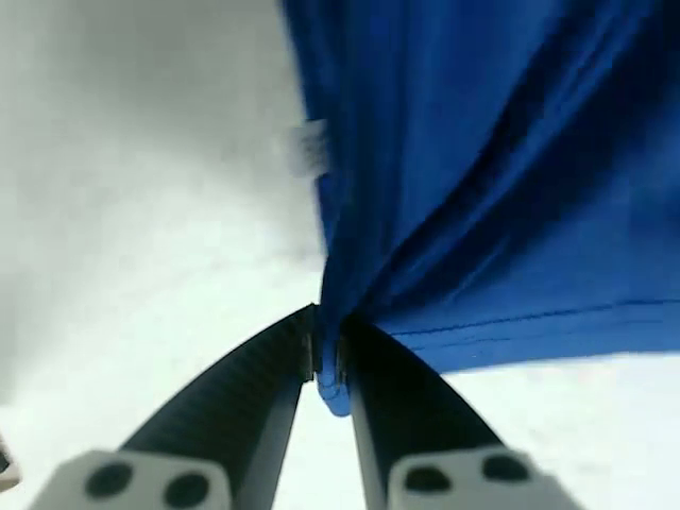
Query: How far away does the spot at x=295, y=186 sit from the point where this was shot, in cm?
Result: 13.9 cm, roughly.
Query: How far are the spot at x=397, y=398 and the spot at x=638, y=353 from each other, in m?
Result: Somewhere around 0.096 m.
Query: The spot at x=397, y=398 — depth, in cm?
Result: Its depth is about 9.7 cm.
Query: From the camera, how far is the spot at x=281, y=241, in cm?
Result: Maybe 15.0 cm.
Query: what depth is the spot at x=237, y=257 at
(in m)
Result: That's 0.155 m.
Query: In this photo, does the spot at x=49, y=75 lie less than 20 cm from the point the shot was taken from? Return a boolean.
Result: true
